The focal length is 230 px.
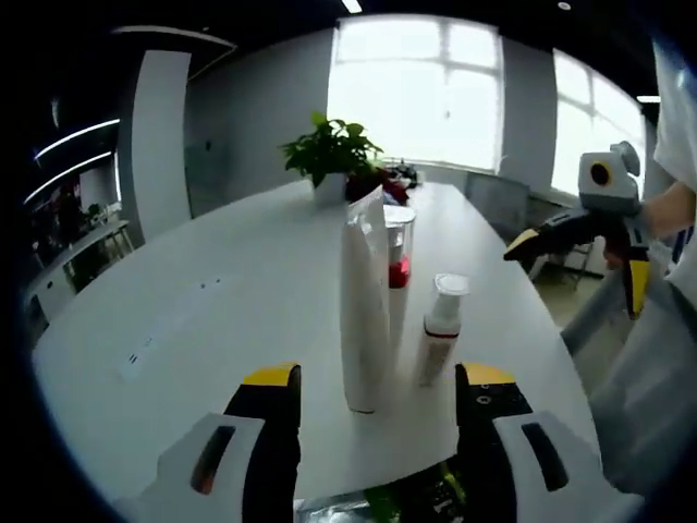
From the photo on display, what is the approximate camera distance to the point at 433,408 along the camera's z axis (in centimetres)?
18.6

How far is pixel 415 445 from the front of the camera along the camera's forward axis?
15.2 cm

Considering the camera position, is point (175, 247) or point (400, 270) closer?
point (400, 270)

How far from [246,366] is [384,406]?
0.157m

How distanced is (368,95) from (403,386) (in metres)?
2.316

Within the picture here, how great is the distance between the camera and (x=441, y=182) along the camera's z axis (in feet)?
6.540

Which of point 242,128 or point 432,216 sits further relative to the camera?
point 242,128

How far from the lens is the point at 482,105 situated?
156.6 cm

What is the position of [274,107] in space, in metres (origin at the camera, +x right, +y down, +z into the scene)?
(-0.997, -1.659, 1.793)

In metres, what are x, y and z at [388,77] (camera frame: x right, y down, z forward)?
(0.155, -1.784, 1.610)

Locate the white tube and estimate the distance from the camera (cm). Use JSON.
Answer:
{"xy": [363, 305], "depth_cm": 9.7}

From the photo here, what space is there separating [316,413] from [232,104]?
9.878ft

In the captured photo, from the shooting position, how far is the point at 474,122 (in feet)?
5.519

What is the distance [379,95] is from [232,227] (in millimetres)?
1910

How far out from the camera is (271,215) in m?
0.745

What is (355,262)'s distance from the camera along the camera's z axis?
86mm

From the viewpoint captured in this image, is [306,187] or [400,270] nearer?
[400,270]

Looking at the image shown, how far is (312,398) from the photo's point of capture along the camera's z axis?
0.193 metres
